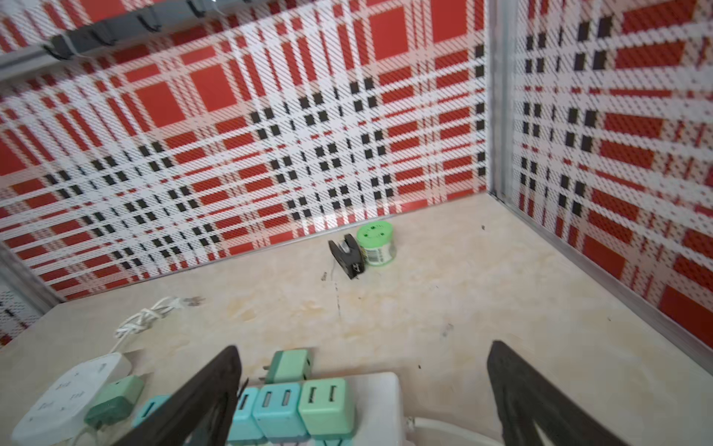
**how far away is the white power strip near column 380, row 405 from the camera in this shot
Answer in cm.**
Roughly 23.4 cm from the viewpoint.

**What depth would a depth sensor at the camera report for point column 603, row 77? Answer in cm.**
Close to 31.8 cm.

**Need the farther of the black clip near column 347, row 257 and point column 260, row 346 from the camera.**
The farther one is the black clip near column 347, row 257.

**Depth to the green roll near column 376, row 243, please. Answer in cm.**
That's 43.1 cm.

